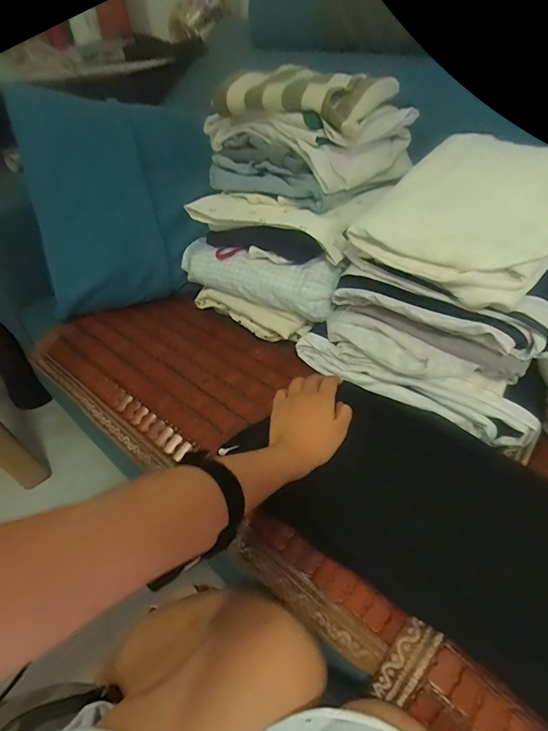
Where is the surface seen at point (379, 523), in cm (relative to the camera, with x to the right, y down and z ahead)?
(11.2, 16.7, 42.8)

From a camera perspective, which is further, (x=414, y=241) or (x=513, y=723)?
(x=414, y=241)

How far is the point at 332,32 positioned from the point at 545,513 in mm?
857

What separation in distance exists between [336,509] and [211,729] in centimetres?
20.7

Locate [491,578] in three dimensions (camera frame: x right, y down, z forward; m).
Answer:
(0.215, 0.210, 0.398)

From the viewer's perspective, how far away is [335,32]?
0.751 metres

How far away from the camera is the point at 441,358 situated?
464 millimetres

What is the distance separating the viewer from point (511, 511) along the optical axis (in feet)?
1.338

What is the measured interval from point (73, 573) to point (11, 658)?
0.145 ft

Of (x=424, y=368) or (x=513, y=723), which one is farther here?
(x=424, y=368)

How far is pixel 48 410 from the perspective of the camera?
112.4 cm

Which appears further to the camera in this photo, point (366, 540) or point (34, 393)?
point (34, 393)

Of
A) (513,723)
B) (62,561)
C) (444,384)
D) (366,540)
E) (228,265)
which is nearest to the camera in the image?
(62,561)

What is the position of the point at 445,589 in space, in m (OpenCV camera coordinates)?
(0.172, 0.224, 0.404)

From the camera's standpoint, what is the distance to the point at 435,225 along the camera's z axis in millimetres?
448

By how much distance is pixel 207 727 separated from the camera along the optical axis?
0.996 ft

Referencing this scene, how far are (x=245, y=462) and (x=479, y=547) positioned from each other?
257 mm

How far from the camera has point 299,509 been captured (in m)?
0.420

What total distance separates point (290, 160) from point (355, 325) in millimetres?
231

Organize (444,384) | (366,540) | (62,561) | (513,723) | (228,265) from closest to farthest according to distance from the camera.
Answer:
1. (62,561)
2. (513,723)
3. (366,540)
4. (444,384)
5. (228,265)

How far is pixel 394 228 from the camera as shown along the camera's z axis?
45.5 centimetres

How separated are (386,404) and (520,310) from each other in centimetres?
16.9

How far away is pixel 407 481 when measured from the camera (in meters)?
0.435
